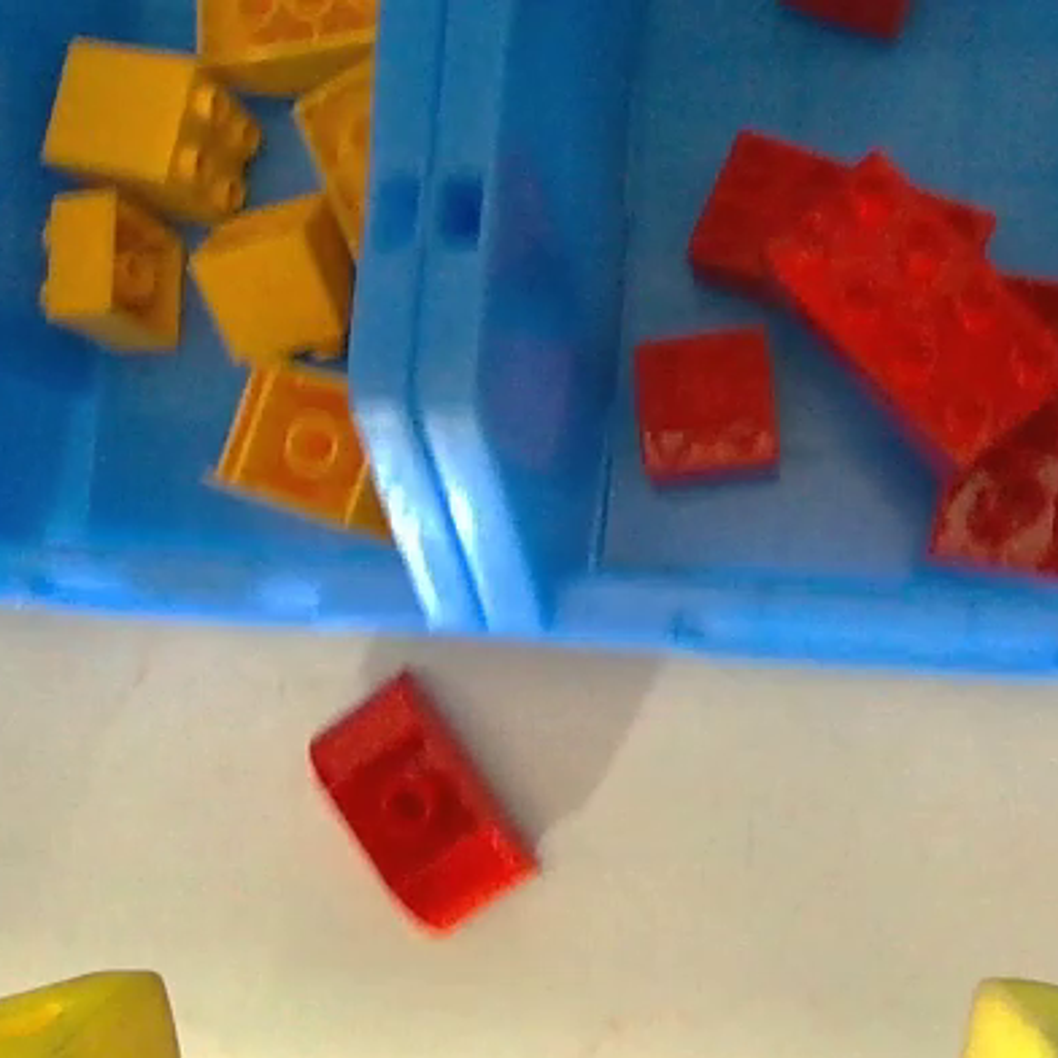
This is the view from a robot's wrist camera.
What's the span of the red studded plastic brick at (422, 816) along its longest direction in inches? Number only.
2.3
With the gripper opened to 3.3 in, will the red studded plastic brick at (422, 816) fit between the fingers? True or false?
true
What distance is the square yellow brick at (141, 122) from the camera at in inches? Number only.
10.6
Give the depth of the red studded plastic brick at (422, 816) relative to the camera. Report lengths in inches. Number only.
10.3
